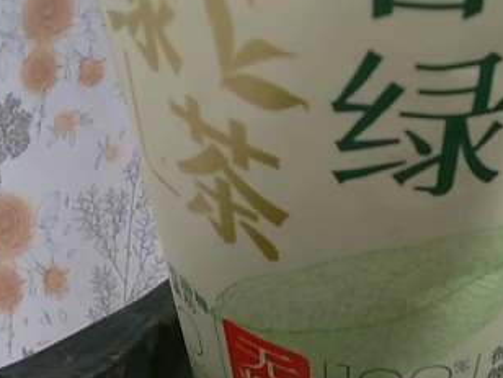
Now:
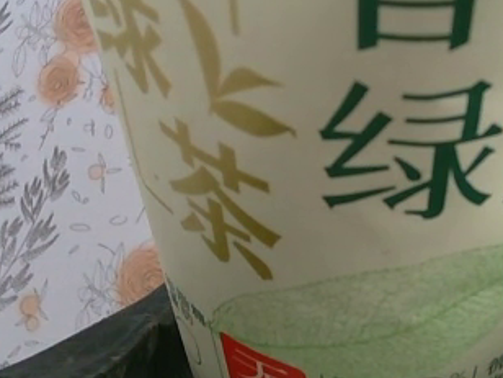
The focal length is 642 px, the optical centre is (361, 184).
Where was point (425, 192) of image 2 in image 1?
moved
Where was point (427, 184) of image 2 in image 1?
moved
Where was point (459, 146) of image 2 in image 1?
moved
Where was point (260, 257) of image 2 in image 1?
moved
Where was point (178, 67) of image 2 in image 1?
moved
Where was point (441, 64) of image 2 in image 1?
moved
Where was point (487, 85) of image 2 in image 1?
moved
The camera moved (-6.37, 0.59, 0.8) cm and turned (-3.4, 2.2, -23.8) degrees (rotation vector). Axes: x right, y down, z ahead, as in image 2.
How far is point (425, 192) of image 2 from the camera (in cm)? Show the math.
In image 1: it moved, so can't triangulate
Depth by eye ≈ 5.9 cm
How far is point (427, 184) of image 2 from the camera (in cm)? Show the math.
In image 1: it moved, so can't triangulate
Depth by eye ≈ 5.8 cm
